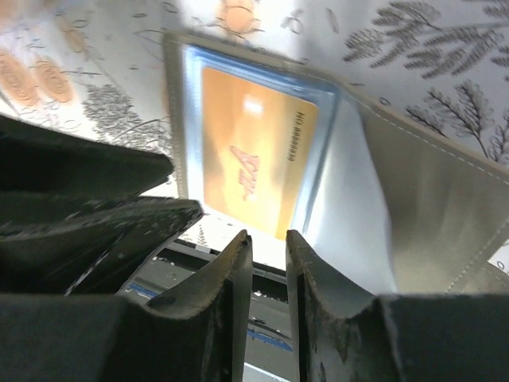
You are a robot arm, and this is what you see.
### Would cropping away the right half of this picture keep the part of the card holder at (406, 210) in view?
no

### Which vertical edge of the frame is the closest one to the card holder at (406, 210), right or left?
right

